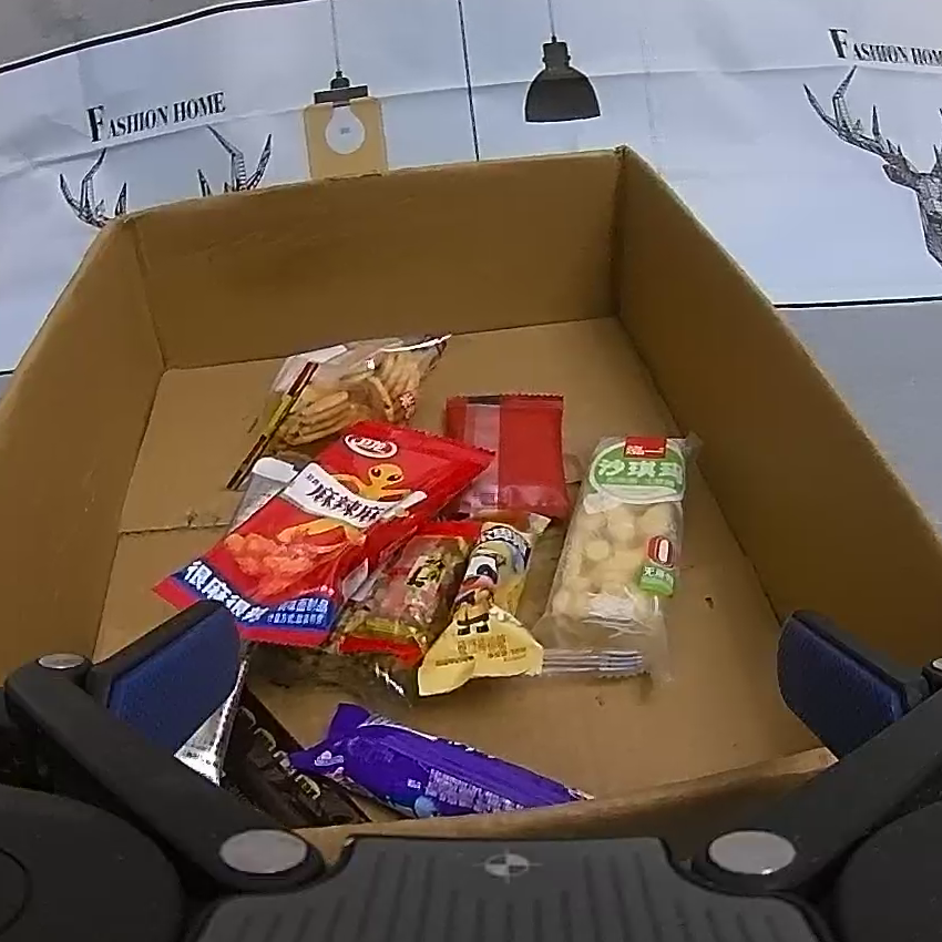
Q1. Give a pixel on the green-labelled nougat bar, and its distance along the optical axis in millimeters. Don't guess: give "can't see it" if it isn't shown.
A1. column 622, row 549, 292 mm

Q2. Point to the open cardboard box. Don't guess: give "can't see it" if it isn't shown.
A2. column 805, row 384

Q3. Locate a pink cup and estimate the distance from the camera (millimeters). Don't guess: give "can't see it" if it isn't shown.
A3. can't see it

